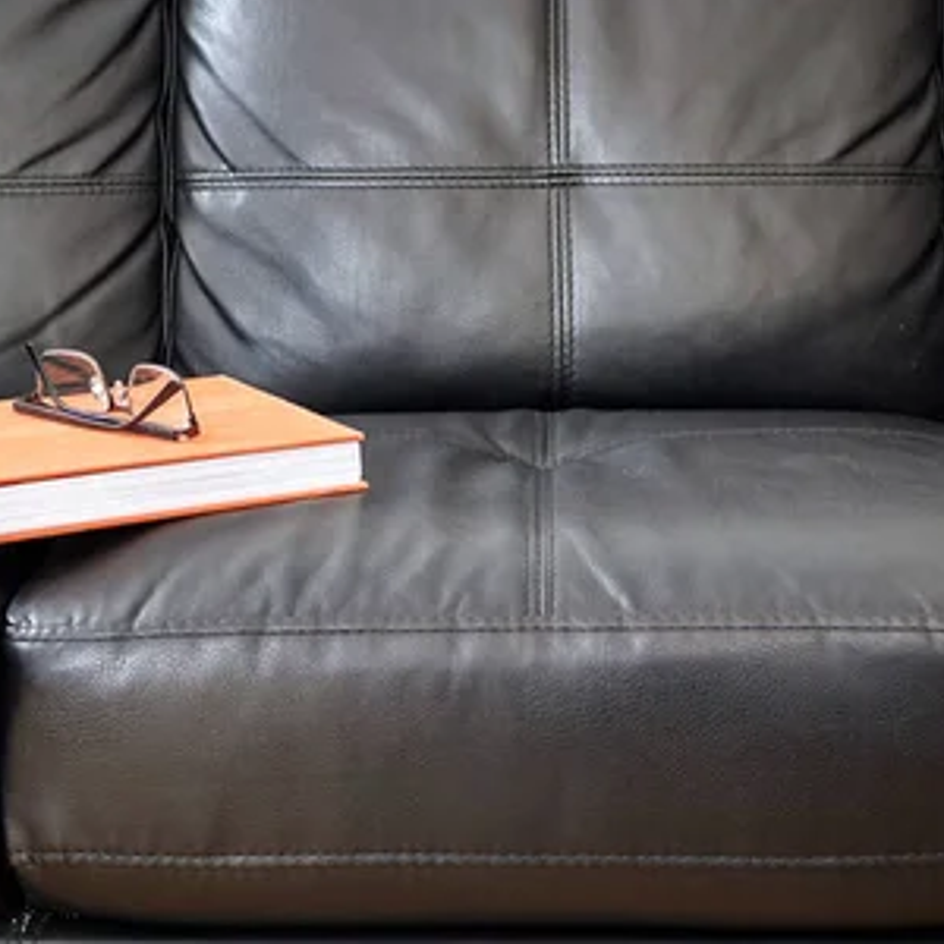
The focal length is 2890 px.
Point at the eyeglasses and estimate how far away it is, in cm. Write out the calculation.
Position in the image: (108, 398)
Opposite edges: (36, 382), (196, 416)
Size in pixels = √((196 - 36)² + (416 - 382)²) = 164 px
Actual size ≈ 10.5 cm
Depth = focal length · actual size / size in pixels = 2890 · 10.5 / 164 = 185.0 cm
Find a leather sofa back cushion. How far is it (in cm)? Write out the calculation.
Position in the image: (564, 102)
Opposite edges: (187, 77), (936, 121)
Size in pixels = √((936 - 187)² + (121 - 77)²) = 750 px
Actual size ≈ 55.0 cm
Depth = focal length · actual size / size in pixels = 2890 · 55.0 / 750 = 211.9 cm
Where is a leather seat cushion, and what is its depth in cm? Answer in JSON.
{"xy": [574, 687], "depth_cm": 162.6}
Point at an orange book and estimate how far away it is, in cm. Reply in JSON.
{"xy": [86, 464], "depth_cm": 170.4}
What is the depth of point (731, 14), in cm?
211.8
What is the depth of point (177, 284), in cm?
215.0
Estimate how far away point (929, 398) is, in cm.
212.2
